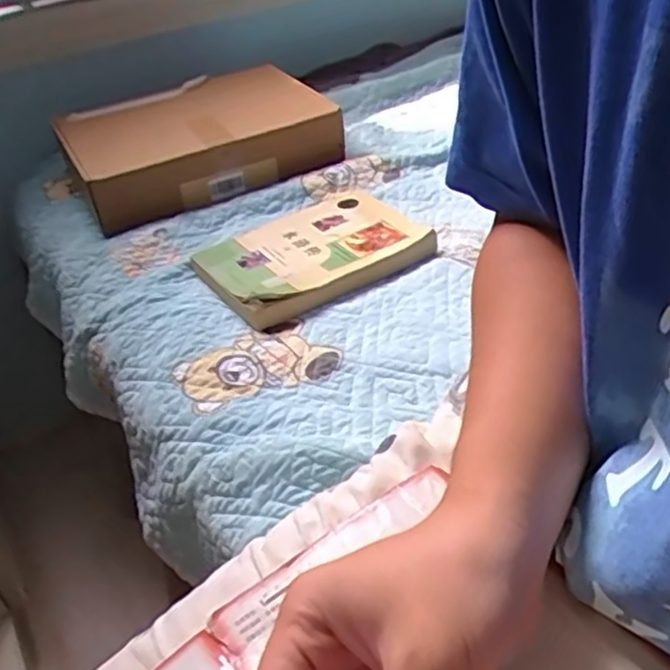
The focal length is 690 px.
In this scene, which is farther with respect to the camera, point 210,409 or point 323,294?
point 323,294

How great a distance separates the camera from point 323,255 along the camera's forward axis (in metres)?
0.779

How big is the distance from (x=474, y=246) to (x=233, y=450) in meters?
0.374

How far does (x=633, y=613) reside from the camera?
265 millimetres

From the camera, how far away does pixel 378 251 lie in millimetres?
765

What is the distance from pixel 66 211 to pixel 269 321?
42.7 cm

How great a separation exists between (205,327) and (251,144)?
0.337 m

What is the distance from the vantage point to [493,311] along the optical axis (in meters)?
0.380

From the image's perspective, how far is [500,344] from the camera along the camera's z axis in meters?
0.355

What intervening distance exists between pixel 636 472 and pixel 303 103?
91.5 cm

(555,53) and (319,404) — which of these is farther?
(319,404)

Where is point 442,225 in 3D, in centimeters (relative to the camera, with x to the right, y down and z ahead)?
(13.2, -13.5, 85.0)

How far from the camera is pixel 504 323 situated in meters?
0.366

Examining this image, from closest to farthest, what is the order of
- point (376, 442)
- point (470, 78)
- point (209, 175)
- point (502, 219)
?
point (470, 78), point (502, 219), point (376, 442), point (209, 175)

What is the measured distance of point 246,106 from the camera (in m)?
1.020

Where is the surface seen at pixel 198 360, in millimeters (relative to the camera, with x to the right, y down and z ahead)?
(-133, 25, 673)

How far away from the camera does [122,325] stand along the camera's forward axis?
0.737m

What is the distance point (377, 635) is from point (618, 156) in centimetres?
18.8

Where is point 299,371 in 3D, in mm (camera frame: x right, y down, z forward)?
(-34, 35, 655)

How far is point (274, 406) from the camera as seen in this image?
24.14 inches

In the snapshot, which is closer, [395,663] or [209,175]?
[395,663]

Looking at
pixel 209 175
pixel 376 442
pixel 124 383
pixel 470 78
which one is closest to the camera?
pixel 470 78

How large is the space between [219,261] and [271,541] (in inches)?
17.79
